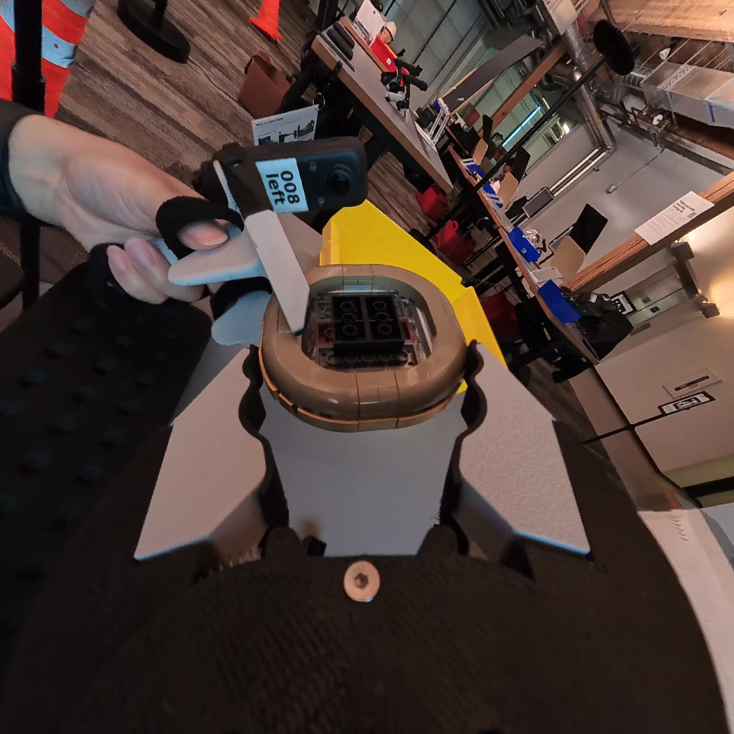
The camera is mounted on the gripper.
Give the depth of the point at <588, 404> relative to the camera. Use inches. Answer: Roughly 188.6 inches.
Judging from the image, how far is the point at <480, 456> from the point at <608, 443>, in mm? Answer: Roughly 5559 millimeters.
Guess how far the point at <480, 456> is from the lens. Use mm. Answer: Roughly 77 millimeters.
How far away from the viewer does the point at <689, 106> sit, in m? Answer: Roughly 3.388 meters.
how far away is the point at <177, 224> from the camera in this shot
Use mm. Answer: Roughly 148 millimeters.
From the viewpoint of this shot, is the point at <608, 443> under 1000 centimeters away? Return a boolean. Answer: True
